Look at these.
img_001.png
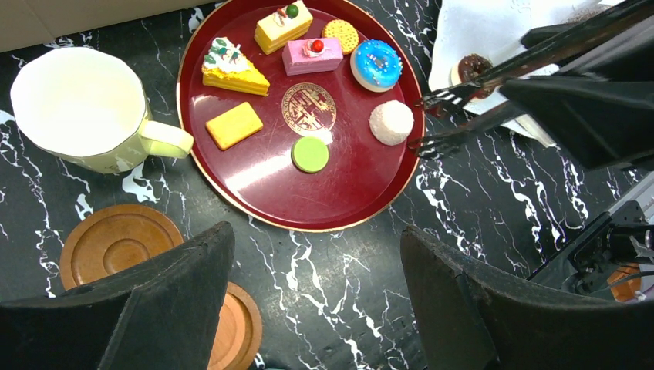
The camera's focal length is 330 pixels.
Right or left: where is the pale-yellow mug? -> left
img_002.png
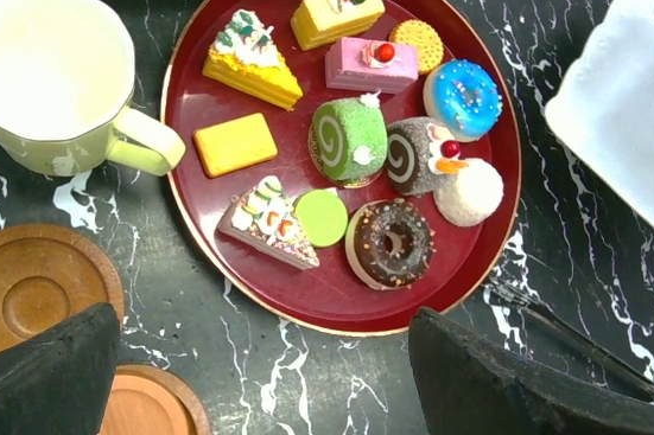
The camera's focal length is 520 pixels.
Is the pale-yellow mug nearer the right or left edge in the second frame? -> left
